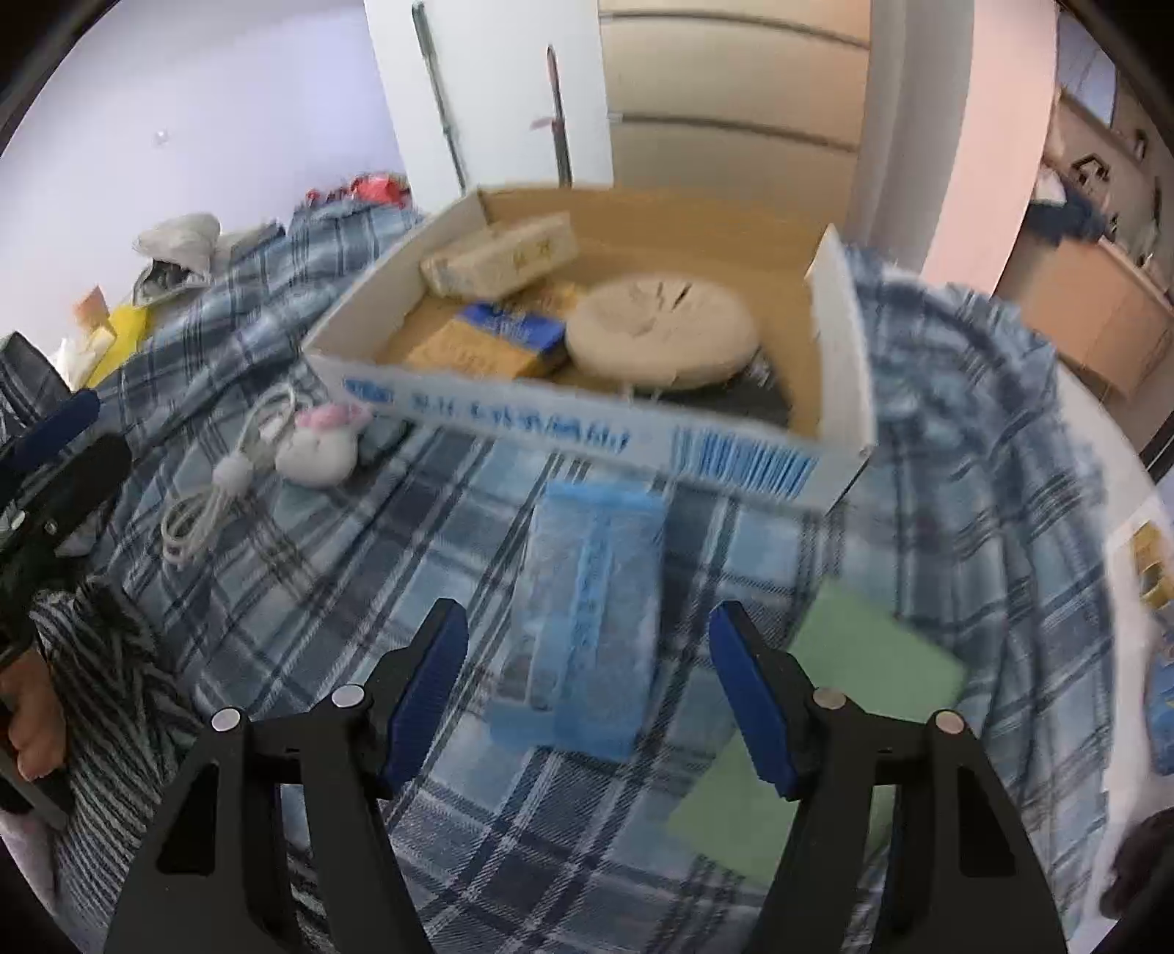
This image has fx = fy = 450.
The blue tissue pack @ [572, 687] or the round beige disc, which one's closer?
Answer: the blue tissue pack
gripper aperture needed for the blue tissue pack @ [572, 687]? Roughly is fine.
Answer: ~0.04 m
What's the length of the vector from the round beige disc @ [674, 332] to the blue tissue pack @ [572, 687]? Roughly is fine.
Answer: ~0.13 m
